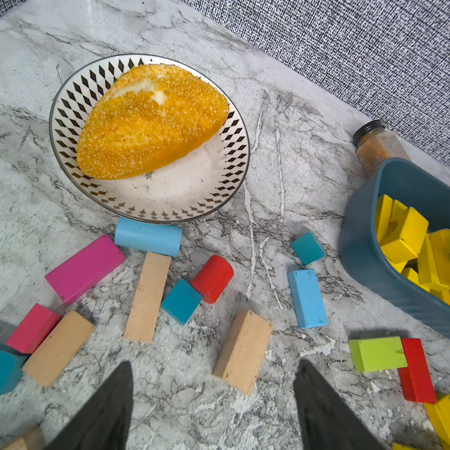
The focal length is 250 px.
<question>Would a person facing the camera need to reach to their right to get the jar?</question>
<answer>no</answer>
<question>A laser rangefinder at the camera fires one pulse that strikes both the pale wood block located at (241, 358) and the jar. Does the reflection off the pale wood block located at (241, 358) come back later?</question>
<answer>no</answer>
<question>After turning the picture upside down, would the pale wood block located at (241, 358) end up nearer the bottom edge than the jar?</question>
<answer>no</answer>
<question>Moving straight from the camera at a steady speed, which of the jar or the pale wood block located at (241, 358) would be reached later?</question>
<answer>the jar</answer>
<question>If you stood in front of the camera facing into its lens, which hand would be on the side of the jar: left or right?</question>
<answer>left</answer>
<question>If a strip of tape covers one side edge of the picture far enough to hide the yellow block located at (444, 414) but not the pale wood block located at (241, 358), which edge is it on: right or left?</question>
<answer>right</answer>
